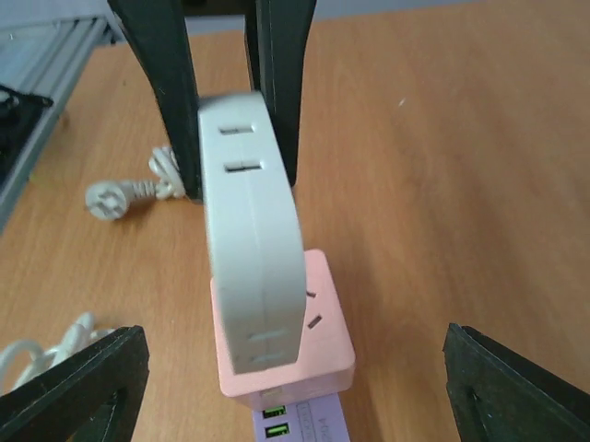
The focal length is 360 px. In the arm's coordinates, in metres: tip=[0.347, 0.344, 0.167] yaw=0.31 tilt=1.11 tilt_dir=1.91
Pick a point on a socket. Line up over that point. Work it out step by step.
Socket: at (323, 372)
Spot straight below the gripper: (294, 346)
Error right in the image ~ 0.008 m
Error up in the image ~ 0.010 m (as if seen from straight overhead; perspective puts the point's pixel below the landing spot)
Image right, in the arm's axes = (cos(yaw), sin(yaw)) = (cos(0.31), sin(0.31)) = (0.952, 0.305)
Image up, in the arm's axes = (-sin(yaw), cos(yaw)) = (-0.305, 0.952)
Move = error right * image right + error up * image up = 0.008 * (0.952, 0.305) + 0.010 * (-0.305, 0.952) = (0.005, 0.012) m
Target = tip + move = (0.347, 0.344) + (0.005, 0.012) = (0.352, 0.356) m
Distance to move = sqrt(0.005**2 + 0.012**2) = 0.013 m
Lined up before moving (within 0.02 m)? 0.013 < 0.02, so yes
